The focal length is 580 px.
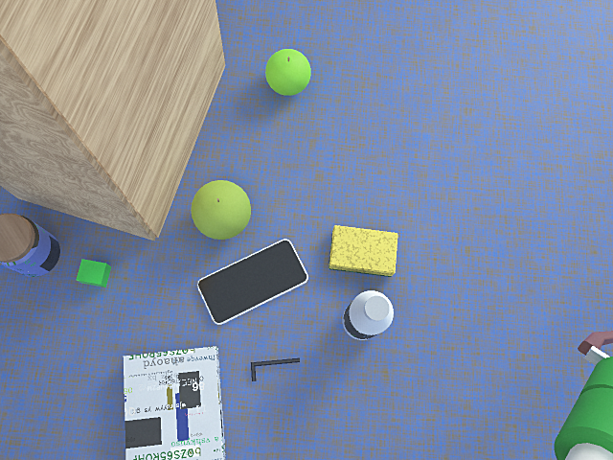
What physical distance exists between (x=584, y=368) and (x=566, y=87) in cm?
44.7

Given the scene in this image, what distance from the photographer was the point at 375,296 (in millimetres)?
703

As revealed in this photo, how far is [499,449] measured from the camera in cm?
78.9

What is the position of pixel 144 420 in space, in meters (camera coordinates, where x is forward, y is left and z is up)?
(0.746, 0.210, -0.245)

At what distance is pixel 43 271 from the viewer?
80.5 centimetres

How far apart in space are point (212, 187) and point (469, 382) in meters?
0.451

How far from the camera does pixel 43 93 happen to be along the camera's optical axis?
43.3 centimetres

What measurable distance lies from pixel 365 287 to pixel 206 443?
0.302 metres

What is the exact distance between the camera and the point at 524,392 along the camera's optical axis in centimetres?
81.1

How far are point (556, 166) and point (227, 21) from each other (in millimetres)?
574

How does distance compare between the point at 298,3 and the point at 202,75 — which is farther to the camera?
the point at 298,3

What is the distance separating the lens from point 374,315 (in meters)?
0.696

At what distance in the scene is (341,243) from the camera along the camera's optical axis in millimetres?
827

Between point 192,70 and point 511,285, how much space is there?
546mm

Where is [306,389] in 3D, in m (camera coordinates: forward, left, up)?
(0.797, 0.001, -0.220)

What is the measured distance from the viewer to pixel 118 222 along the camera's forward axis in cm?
79.3

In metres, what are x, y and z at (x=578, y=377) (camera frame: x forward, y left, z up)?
(0.821, -0.385, -0.209)

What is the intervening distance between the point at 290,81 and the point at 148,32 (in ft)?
1.017

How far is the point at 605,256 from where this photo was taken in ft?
2.857

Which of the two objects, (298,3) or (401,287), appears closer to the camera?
(401,287)

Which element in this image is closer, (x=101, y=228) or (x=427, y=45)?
(x=101, y=228)
